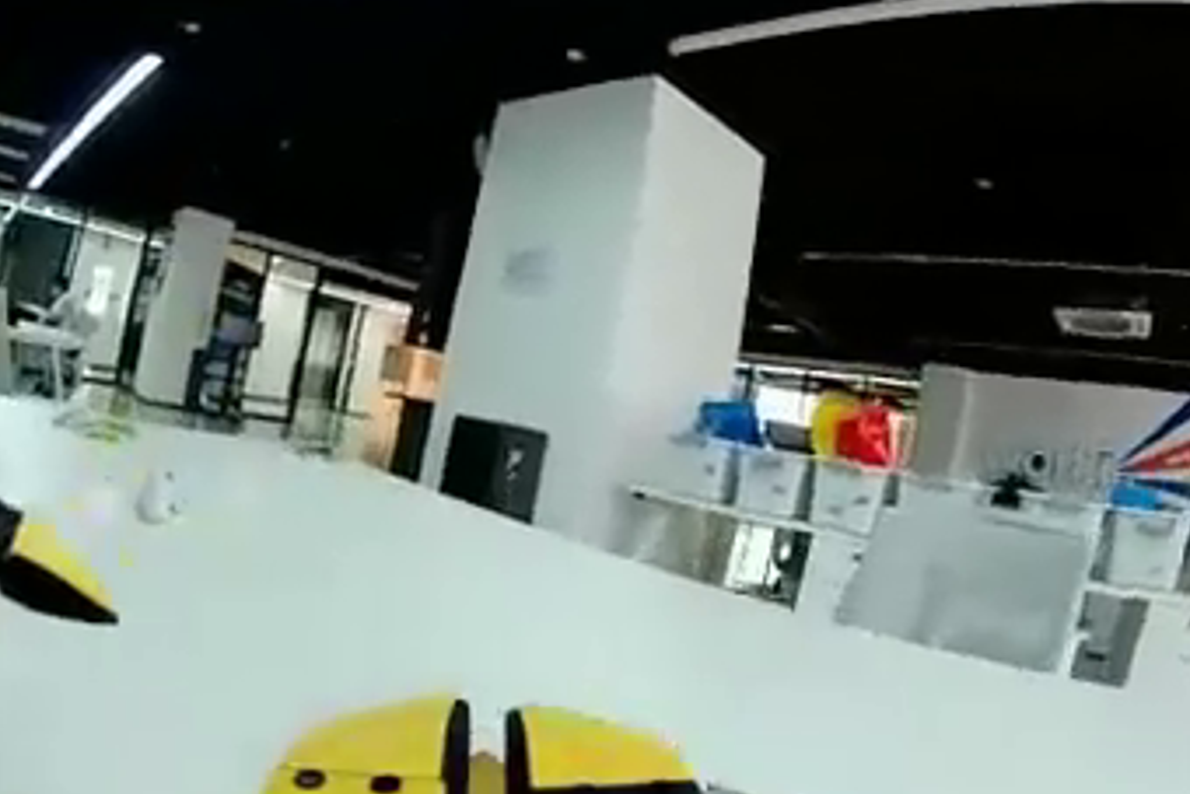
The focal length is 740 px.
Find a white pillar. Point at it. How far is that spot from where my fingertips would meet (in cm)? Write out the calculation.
Where the fingertips would meet: pixel (550, 647), depth ≈ 12.8 cm
White pillar: pixel (607, 264), depth ≈ 306.6 cm
Forward = object depth − fingertip depth = 306.6 − 12.8 = 293.8 cm
Right of the fingertips ≈ 48.4 cm
Down from the fingertips ≈ -40.4 cm
Straight-line distance = √(forward² + right² + down²) = √(293.8² + 48.4² + (-40.4)²) = 300.5 cm
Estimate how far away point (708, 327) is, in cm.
339.3
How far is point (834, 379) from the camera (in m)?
6.180
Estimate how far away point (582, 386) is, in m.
3.012
